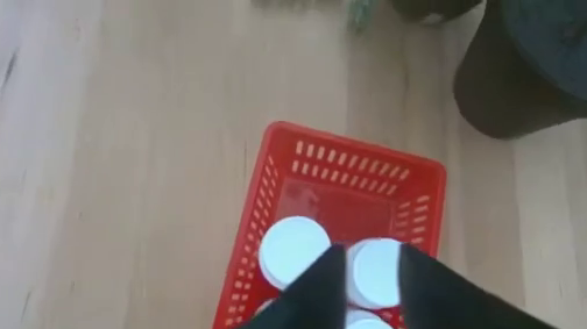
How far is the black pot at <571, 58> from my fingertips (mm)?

216mm.

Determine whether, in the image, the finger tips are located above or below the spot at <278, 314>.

Above.

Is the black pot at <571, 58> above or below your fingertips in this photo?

Above.

